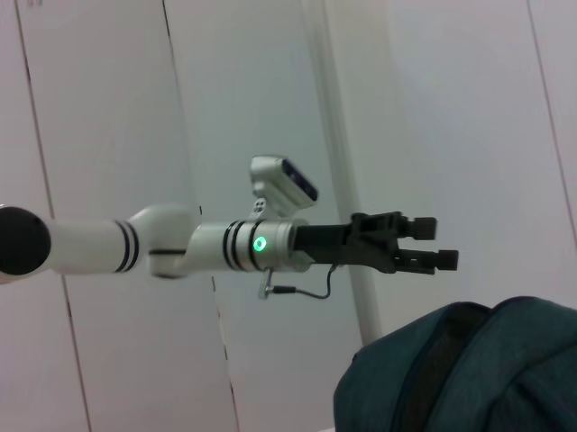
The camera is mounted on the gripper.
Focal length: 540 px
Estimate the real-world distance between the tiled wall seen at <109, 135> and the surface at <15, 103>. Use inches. 9.8 inches.
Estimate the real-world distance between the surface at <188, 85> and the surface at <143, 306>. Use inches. 23.6 inches.
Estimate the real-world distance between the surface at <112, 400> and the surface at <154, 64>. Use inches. 35.0 inches.
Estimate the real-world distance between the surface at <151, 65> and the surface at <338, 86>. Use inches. 19.9 inches.
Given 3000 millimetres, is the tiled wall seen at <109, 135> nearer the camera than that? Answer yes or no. Yes.
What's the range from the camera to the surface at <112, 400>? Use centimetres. 140.9 centimetres.
